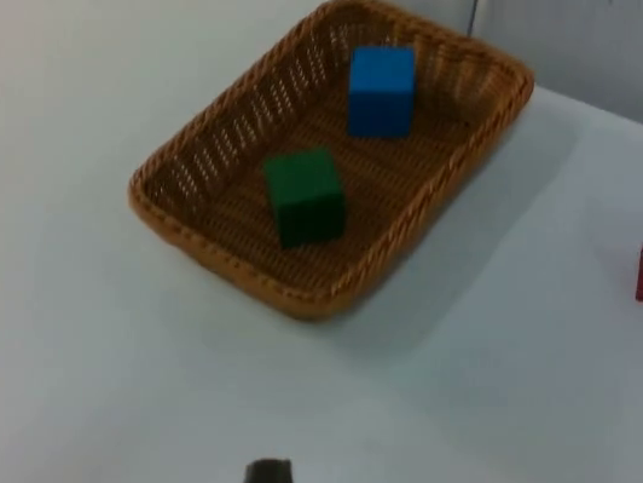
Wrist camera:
Query: Suppose you tipped the photo onto its side so its top edge faced right. Which of the blue cube at (381, 90) or the green cube at (302, 180) would sit nearer the right edge?
Result: the blue cube
Query: To push the wicker basket at (198, 190) off the farther of the photo's left and right edges, which side of it do I poke, left or right?
Result: left
